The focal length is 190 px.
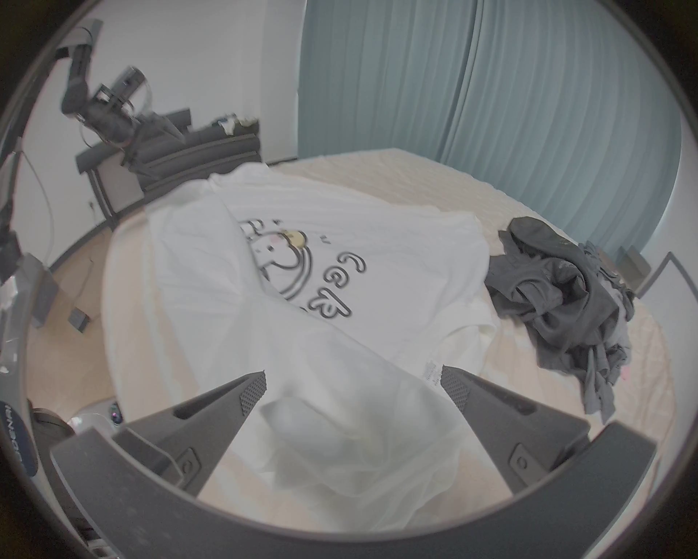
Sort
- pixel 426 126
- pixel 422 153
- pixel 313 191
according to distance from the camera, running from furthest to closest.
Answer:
pixel 422 153 > pixel 426 126 > pixel 313 191

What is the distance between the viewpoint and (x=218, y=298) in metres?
0.172

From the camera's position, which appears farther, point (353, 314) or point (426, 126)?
point (426, 126)

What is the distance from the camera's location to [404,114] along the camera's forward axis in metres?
1.108

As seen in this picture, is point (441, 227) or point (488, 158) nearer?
point (441, 227)

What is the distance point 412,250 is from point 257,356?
24.6 cm

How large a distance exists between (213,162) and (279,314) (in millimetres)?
1940

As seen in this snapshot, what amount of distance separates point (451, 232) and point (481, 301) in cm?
17.9

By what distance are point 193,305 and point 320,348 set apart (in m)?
0.141

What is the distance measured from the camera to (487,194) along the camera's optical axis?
2.177ft

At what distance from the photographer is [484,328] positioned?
0.181 meters

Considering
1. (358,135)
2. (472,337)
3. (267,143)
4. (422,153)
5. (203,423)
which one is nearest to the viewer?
(203,423)

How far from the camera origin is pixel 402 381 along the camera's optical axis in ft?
0.446

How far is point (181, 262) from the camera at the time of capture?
0.191 meters

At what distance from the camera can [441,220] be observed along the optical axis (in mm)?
353

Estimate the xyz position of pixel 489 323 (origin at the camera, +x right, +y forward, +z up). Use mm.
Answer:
(157, 178, -49)

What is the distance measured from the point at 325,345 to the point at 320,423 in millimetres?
62

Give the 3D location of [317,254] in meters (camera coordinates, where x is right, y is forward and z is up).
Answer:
(-0.042, 0.246, 0.034)

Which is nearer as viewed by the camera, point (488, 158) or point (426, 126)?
point (488, 158)

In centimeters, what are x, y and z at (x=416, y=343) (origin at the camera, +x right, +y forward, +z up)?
(6.7, 17.5, -6.2)

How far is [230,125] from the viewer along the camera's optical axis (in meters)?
1.201

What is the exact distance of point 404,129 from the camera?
46.59 inches

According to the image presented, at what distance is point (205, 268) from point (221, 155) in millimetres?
1854
